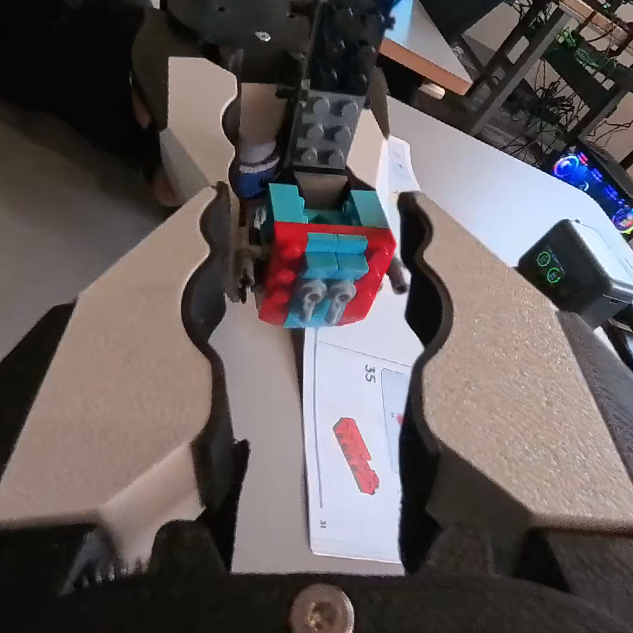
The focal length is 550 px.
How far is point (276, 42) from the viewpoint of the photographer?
209 millimetres

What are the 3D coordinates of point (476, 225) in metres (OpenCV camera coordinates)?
(0.146, -0.089, 0.485)

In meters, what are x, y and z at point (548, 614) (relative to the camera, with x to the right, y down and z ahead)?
(0.022, 0.027, 0.056)

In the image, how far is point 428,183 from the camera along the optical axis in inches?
19.22

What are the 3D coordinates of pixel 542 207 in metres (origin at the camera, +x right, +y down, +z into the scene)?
(0.256, -0.131, 0.601)

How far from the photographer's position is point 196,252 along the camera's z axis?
10.6 cm

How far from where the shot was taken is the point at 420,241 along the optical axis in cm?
11.6

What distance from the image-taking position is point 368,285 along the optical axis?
151 mm

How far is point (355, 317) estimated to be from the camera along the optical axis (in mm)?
162

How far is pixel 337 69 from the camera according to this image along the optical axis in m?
0.134

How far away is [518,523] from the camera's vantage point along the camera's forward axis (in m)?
0.067

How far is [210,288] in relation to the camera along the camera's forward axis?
103 millimetres
